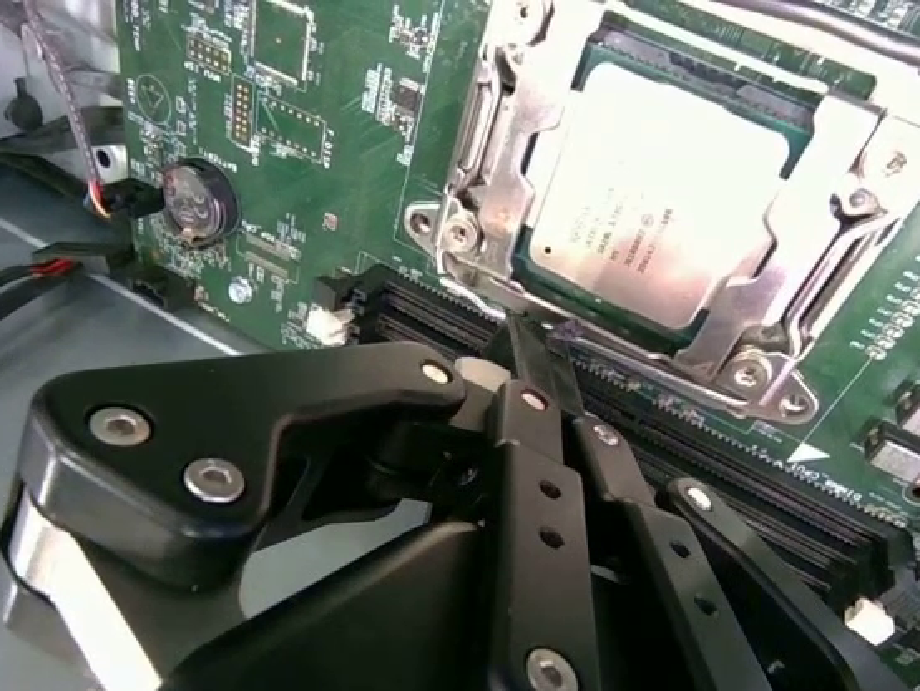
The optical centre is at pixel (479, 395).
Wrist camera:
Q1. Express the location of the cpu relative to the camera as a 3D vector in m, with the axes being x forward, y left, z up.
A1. (0.124, -0.033, 0.038)

